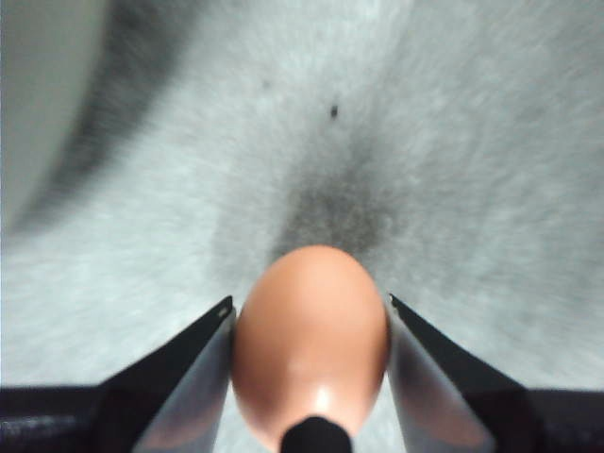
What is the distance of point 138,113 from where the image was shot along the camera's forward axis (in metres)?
0.150

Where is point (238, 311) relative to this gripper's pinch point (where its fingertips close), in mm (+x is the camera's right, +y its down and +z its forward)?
(-26, 6, 21)

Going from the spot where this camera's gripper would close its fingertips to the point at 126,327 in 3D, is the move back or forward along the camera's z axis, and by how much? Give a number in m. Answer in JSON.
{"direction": "forward", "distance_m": 0.027}

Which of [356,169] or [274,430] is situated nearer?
[274,430]

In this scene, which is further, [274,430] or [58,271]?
[58,271]

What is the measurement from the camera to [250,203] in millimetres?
150

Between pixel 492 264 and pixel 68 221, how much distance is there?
0.498 ft

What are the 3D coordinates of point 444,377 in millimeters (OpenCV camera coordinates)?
(27, 31, 85)

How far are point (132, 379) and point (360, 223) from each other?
3.50 inches

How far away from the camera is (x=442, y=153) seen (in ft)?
0.464

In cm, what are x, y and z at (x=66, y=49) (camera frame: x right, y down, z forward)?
(-6.1, -4.4, 10.7)

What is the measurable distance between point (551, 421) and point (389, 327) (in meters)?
0.061

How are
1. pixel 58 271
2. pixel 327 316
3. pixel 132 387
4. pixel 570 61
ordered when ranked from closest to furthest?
1. pixel 132 387
2. pixel 327 316
3. pixel 570 61
4. pixel 58 271

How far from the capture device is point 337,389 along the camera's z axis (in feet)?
0.308

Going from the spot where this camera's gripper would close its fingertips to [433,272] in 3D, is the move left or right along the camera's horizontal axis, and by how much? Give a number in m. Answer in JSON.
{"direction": "right", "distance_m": 0.043}

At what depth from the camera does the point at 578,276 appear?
0.468 feet

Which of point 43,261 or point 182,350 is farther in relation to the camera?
point 43,261

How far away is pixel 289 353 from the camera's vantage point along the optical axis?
9.6 cm

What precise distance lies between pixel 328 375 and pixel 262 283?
0.031 m

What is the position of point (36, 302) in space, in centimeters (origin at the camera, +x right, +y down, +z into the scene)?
(-10.4, 3.0, 16.3)

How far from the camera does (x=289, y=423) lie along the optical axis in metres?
0.093

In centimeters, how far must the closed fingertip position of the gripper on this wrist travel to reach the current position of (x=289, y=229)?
3.0

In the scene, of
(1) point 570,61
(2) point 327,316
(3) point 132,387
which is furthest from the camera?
(1) point 570,61

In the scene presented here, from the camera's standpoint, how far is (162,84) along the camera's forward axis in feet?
0.484

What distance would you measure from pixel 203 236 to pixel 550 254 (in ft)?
0.391

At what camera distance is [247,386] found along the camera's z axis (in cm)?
10.1

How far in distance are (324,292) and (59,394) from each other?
0.060 m
